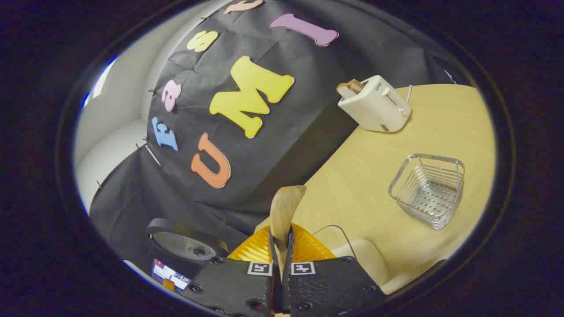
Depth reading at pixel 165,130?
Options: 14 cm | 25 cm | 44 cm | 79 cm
79 cm
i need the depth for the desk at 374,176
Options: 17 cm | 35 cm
35 cm
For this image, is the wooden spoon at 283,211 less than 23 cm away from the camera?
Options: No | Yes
Yes
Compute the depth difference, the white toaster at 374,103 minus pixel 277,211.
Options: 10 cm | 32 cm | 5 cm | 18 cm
18 cm
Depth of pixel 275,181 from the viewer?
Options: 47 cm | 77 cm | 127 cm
77 cm
